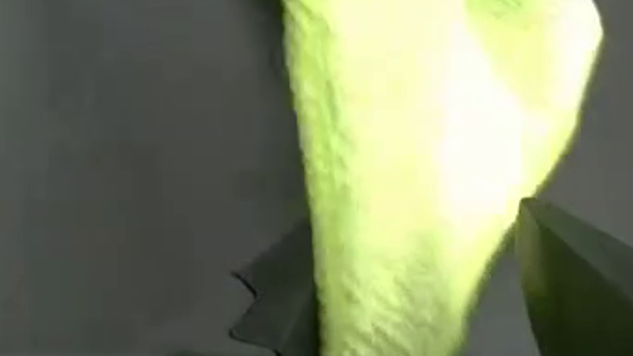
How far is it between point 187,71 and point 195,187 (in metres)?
0.04

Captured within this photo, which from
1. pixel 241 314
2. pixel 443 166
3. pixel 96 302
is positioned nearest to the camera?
pixel 241 314

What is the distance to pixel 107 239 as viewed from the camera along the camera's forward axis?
0.17 meters

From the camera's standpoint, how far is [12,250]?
0.17m

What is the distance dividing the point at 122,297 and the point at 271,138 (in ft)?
0.19

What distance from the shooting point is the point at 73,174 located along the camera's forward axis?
0.582 ft

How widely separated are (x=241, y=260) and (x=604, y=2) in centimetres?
15.1

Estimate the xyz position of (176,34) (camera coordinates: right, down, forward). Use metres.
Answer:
(-0.046, -0.048, 0.203)

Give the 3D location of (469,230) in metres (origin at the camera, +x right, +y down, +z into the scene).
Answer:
(0.025, 0.008, 0.096)

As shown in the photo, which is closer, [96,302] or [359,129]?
[359,129]

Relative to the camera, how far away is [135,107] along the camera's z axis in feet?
0.62

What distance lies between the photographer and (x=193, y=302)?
15.6cm

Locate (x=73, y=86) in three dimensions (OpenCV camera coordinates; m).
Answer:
(-0.075, -0.029, 0.194)

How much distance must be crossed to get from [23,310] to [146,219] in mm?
35

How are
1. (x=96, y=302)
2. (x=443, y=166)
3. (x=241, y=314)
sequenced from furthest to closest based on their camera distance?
1. (x=96, y=302)
2. (x=443, y=166)
3. (x=241, y=314)

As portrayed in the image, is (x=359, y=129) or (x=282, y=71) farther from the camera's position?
(x=282, y=71)

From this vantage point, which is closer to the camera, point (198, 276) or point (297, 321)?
point (297, 321)

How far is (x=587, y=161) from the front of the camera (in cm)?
16.9

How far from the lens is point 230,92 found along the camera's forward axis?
0.19 metres

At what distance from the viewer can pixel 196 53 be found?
0.20 m

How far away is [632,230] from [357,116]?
109 mm

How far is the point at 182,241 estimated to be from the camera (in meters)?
0.17

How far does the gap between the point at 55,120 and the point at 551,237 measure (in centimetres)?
15.3
